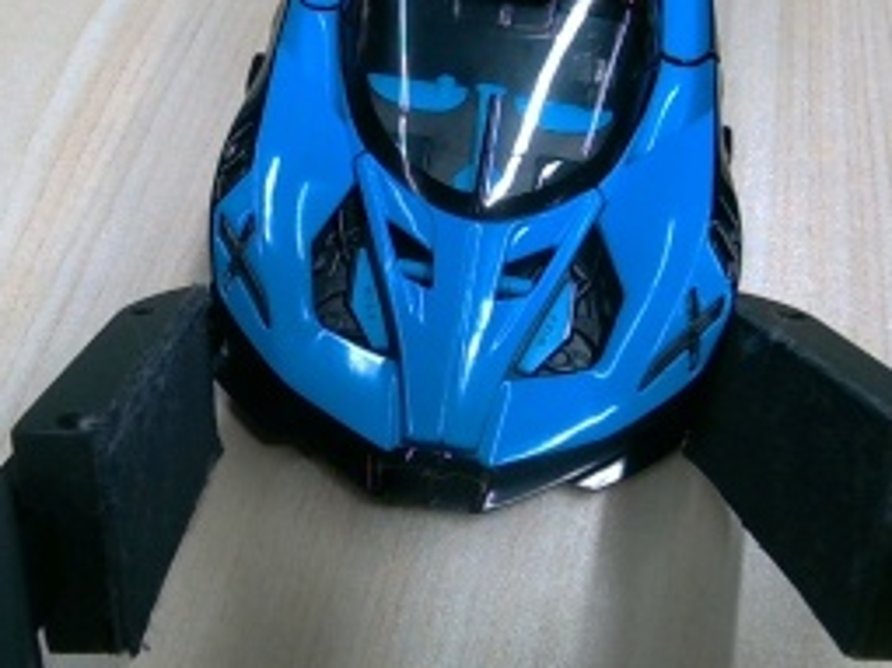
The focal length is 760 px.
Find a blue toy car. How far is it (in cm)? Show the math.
Position in the image: (473, 232)
Opposite edges: (215, 188), (729, 188)
Size in pixels = 729 − 215 = 514 px
Actual size ≈ 5.9 cm
Distance from the camera = focal length × actual size / size in pixels = 760 × 5.9 / 514 = 8.7 cm
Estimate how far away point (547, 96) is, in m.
0.088
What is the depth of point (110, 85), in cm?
13.4
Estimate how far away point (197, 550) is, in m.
0.100
